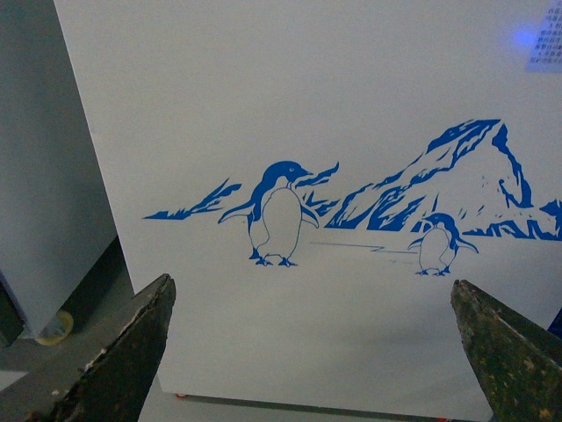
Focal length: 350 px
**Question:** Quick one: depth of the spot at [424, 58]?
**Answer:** About 0.281 metres

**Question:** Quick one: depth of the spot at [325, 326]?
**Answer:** About 0.448 metres

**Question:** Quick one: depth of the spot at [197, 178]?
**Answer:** About 0.354 metres

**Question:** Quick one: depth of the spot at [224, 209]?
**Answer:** About 0.370 metres

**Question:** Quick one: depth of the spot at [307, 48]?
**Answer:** About 0.284 metres

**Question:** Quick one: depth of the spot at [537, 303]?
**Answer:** About 0.405 metres

